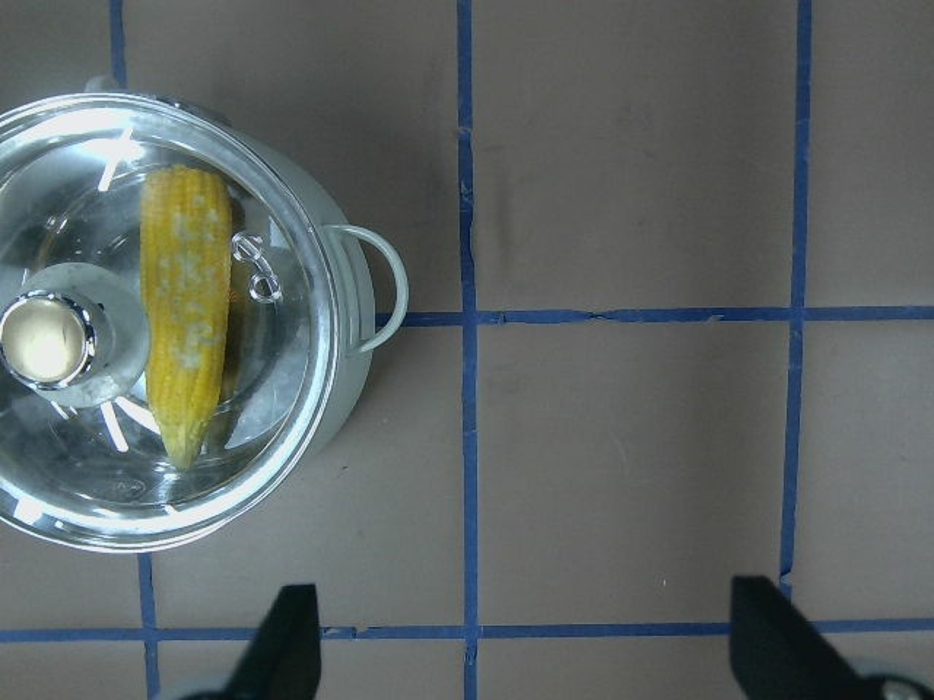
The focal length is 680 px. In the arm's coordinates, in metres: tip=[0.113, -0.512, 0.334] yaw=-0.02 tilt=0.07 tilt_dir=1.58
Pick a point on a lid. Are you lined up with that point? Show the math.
Lid: at (170, 312)
Going straight down, the gripper lands at: (489, 411)
Gap right in the picture ≈ -0.186 m
Gap up in the picture ≈ 0.073 m
Picture right, in the arm's axes = (cos(yaw), sin(yaw)) = (cos(-0.02), sin(-0.02)) = (1.000, -0.020)
Picture up, in the arm's axes = (-sin(yaw), cos(yaw)) = (0.020, 1.000)
Move = gap right × picture right + gap up × picture up = -0.186 × (1.000, -0.020) + 0.073 × (0.020, 1.000) = (-0.185, 0.077) m
New position = tip + move = (0.113, -0.512) + (-0.185, 0.077) = (-0.072, -0.435) m
Distance to move = √((-0.185)² + 0.077²) = 0.200 m
Lined up (within 0.02 m)? 0.200 ≥ 0.02, so no
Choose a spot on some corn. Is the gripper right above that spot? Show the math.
Corn: at (186, 203)
Going straight down, the gripper lands at: (489, 411)
Gap right in the picture ≈ -0.173 m
Gap up in the picture ≈ 0.136 m
Picture right, in the arm's axes = (cos(yaw), sin(yaw)) = (cos(-0.02), sin(-0.02)) = (1.000, -0.020)
Picture up, in the arm's axes = (-sin(yaw), cos(yaw)) = (0.020, 1.000)
Move = gap right × picture right + gap up × picture up = -0.173 × (1.000, -0.020) + 0.136 × (0.020, 1.000) = (-0.170, 0.139) m
New position = tip + move = (0.113, -0.512) + (-0.170, 0.139) = (-0.057, -0.373) m
Distance to move = √((-0.170)² + 0.139²) = 0.220 m
Lined up (within 0.02 m)? 0.220 ≥ 0.02, so no
